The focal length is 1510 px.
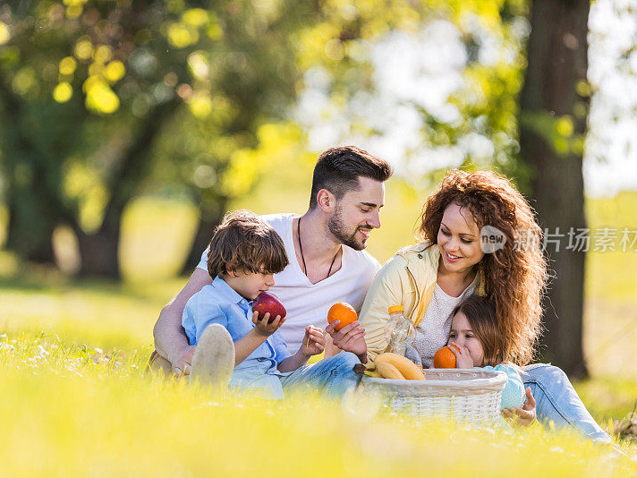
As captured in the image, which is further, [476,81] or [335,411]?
[476,81]

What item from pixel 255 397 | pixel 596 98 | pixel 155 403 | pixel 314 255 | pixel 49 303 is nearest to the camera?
pixel 155 403

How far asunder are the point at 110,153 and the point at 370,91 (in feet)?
21.0

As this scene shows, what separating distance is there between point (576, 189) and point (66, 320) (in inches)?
208

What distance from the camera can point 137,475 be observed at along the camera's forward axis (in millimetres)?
4208

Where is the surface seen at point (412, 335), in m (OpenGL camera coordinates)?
(0.55, -0.56, -8.84)

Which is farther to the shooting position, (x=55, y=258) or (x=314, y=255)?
(x=55, y=258)

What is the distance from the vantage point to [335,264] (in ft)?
31.8

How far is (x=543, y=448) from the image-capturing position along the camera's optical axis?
6.44 metres

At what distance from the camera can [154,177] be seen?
3213cm

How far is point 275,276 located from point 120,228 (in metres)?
26.0

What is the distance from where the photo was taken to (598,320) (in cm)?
3045

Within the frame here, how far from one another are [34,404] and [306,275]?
14.8 ft

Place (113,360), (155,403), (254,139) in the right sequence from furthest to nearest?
1. (254,139)
2. (113,360)
3. (155,403)

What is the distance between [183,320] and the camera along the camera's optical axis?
7.72m

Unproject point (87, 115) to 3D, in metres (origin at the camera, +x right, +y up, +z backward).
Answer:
(-4.47, 2.38, -29.27)

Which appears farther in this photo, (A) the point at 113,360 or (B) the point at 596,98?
(B) the point at 596,98

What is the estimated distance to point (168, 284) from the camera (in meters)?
37.3

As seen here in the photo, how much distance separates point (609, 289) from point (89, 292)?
14.8 metres

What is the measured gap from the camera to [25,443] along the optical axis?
430cm

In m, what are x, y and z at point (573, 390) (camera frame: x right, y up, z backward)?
(1.45, -0.86, -8.61)

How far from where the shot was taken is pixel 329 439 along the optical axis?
4.97m

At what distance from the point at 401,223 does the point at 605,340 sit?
27054mm
